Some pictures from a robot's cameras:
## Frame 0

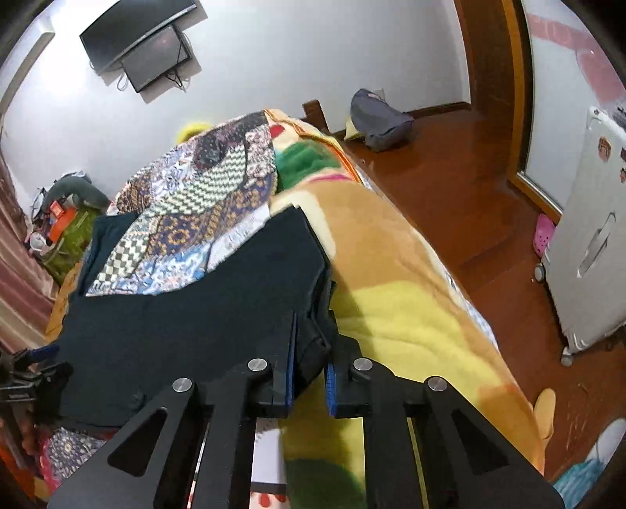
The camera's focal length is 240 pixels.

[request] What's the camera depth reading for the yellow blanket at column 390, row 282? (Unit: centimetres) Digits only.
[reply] 17.4
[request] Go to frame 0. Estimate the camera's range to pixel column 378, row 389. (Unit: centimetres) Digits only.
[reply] 6.5
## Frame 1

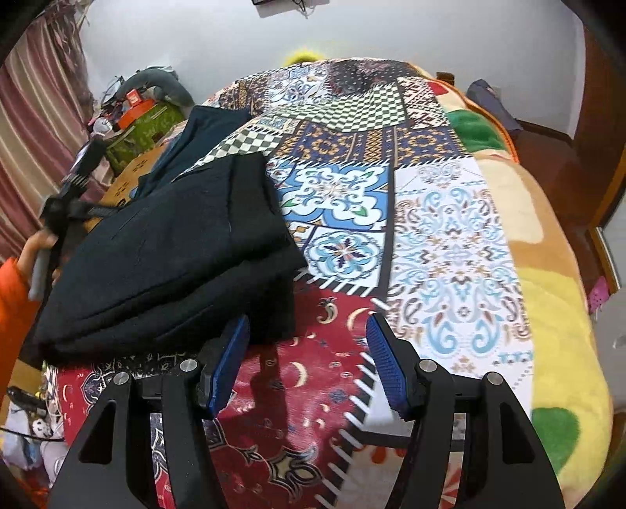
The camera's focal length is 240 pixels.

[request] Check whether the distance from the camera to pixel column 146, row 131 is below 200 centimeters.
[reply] Yes.
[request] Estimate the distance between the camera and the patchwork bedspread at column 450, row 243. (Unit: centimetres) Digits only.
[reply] 16.9
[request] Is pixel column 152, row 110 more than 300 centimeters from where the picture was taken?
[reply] No.
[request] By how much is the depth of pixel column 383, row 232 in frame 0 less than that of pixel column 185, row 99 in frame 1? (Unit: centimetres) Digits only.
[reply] 109.9
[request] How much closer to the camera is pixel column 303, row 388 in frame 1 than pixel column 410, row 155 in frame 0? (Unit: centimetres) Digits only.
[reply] 110.5
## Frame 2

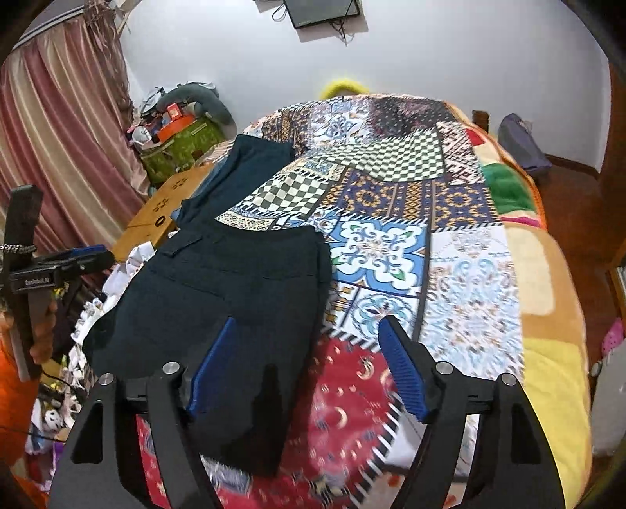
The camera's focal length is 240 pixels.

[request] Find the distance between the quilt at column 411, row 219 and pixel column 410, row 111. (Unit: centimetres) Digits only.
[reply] 41.1
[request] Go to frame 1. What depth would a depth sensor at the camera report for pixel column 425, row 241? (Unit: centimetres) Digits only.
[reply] 18.1
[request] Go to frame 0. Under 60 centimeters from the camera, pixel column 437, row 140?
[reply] No.
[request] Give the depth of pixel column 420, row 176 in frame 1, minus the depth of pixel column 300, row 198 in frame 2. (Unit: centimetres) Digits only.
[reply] -16.9
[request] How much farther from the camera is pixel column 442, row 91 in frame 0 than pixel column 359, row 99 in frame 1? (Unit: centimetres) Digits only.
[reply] 90.7
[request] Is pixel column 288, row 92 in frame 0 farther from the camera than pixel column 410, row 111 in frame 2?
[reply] Yes.
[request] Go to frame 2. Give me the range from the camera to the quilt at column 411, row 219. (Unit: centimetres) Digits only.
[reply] 32.8
